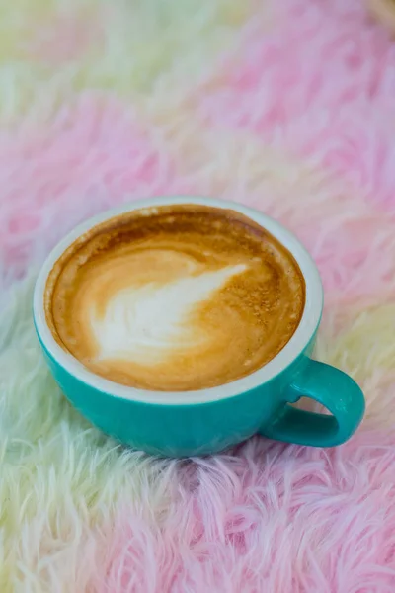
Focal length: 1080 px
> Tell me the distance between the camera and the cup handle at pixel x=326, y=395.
37 cm
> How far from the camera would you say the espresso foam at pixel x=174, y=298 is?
41 cm
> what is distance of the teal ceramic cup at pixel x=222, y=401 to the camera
36 cm
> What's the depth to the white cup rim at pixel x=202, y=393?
36 cm
